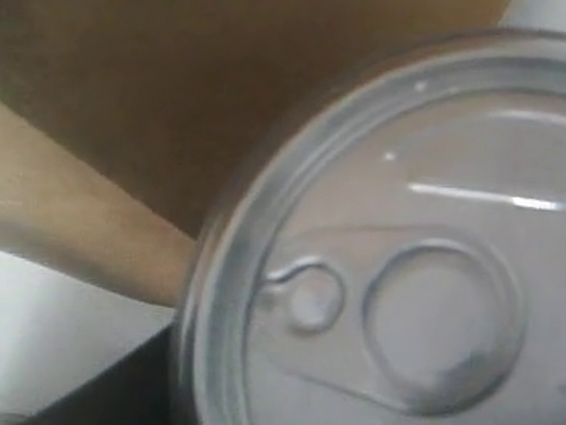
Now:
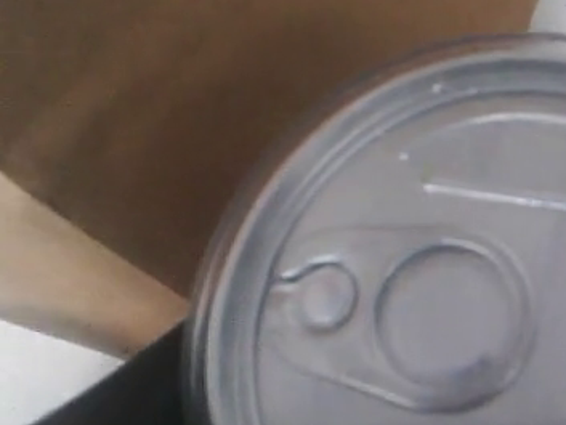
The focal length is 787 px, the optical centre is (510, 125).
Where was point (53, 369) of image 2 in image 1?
[4, 290]
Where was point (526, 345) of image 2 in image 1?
moved
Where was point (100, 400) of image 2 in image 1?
on the gripper
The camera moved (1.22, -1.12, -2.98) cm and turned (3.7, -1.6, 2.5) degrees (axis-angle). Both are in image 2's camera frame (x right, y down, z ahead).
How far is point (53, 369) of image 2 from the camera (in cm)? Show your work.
In image 1: (4, 290)
Lens distortion: too large to triangulate
Estimated depth: about 25.6 cm
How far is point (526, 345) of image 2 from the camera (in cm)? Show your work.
In image 1: it moved, so can't triangulate
Estimated depth: about 7.6 cm
